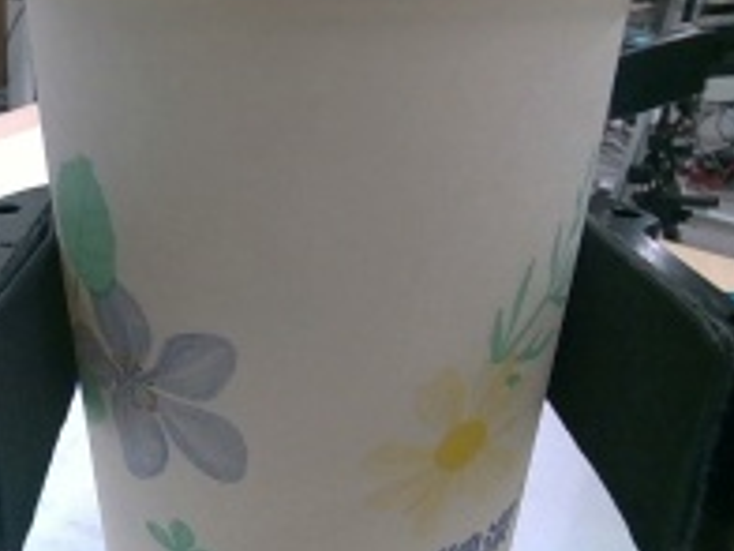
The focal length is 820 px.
[INFO] measured depth of the spot at pixel (675, 118): 183cm
[INFO] measured depth of the spot at pixel (147, 114): 7cm
[INFO] measured depth of the spot at pixel (421, 380): 8cm
[INFO] measured depth of the spot at pixel (290, 24): 6cm
